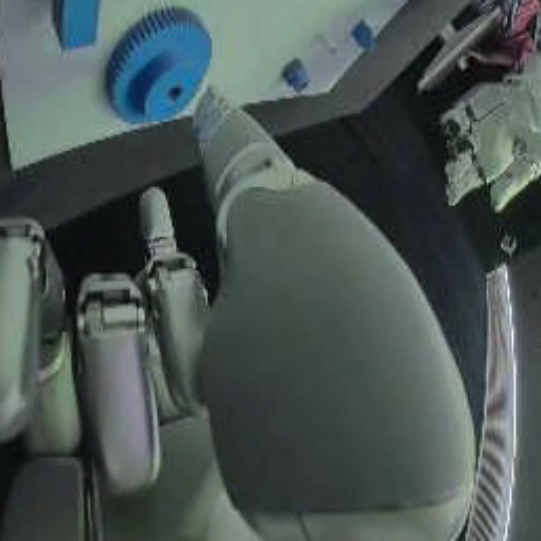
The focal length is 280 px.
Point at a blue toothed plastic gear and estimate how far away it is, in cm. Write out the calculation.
Position in the image: (160, 63)
Opposite edges: (129, 123), (186, 10)
Size in the image = √((186 - 129)² + (123 - 10)²) = 127 px
Actual size ≈ 5.7 cm
Distance from the camera = focal length × actual size / size in the image = 280 × 5.7 / 127 = 12.6 cm
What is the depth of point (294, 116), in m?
0.410
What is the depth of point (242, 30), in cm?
16.6
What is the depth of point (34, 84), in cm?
10.1
